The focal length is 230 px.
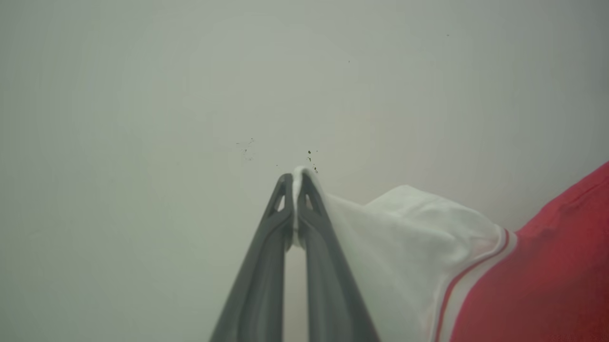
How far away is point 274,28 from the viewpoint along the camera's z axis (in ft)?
1.019

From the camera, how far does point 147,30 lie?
0.962 ft

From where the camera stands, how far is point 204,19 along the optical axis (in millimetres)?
302

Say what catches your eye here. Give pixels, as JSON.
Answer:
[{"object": "white sleeve", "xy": [418, 228]}, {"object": "garment", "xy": [547, 266]}]
